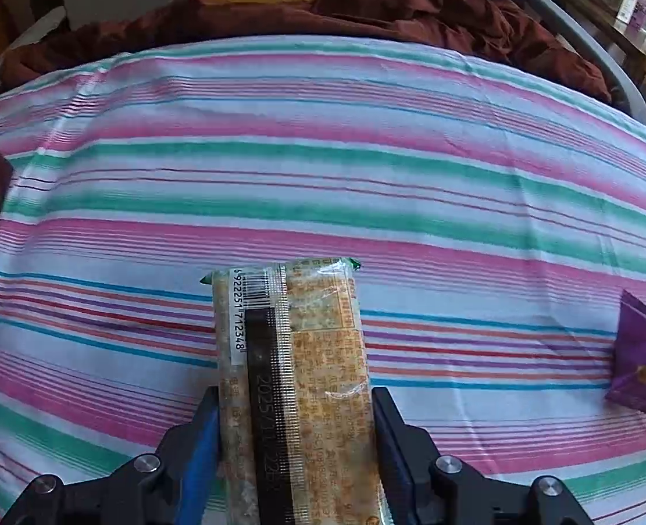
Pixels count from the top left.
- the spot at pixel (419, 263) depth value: 17.1 cm
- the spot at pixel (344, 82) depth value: 24.2 cm
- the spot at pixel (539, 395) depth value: 13.9 cm
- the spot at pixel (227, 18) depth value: 28.1 cm
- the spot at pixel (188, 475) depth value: 6.8 cm
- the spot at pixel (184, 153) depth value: 20.3 cm
